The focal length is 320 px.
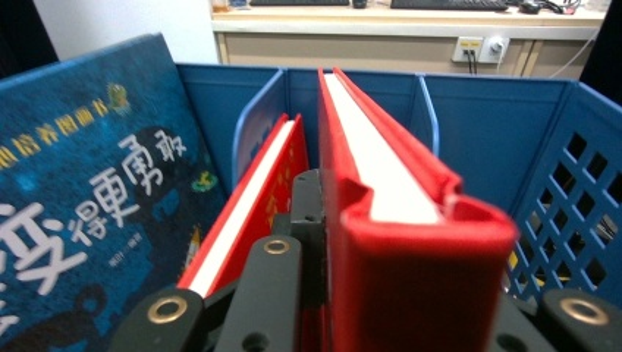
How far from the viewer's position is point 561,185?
7.33 inches

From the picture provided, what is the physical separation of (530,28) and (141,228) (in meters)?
1.358

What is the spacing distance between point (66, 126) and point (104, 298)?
84 mm

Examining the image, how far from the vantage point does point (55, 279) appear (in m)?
0.134

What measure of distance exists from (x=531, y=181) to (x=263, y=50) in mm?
1244

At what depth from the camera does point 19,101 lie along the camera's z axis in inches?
4.79

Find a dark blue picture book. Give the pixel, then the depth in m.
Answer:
(94,198), 0.151 m

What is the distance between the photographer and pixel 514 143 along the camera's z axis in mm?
198

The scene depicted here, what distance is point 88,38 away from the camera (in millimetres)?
1358

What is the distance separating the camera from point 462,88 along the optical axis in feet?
0.609

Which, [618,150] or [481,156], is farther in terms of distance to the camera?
[481,156]

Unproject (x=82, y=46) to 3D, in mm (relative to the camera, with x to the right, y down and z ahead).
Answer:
(-993, -569, 1382)

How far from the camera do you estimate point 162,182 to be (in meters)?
0.194

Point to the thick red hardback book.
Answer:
(411, 236)

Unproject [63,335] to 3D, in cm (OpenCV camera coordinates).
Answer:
(-10.7, 6.9, 13.8)

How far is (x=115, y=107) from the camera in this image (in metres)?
0.162

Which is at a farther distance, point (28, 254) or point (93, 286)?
point (93, 286)

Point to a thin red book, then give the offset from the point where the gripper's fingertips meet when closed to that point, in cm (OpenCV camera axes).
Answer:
(257, 192), offset (-3.1, 0.1, 2.4)

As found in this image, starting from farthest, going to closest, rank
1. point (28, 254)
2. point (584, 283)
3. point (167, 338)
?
point (584, 283) → point (28, 254) → point (167, 338)

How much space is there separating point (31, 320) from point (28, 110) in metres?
0.083
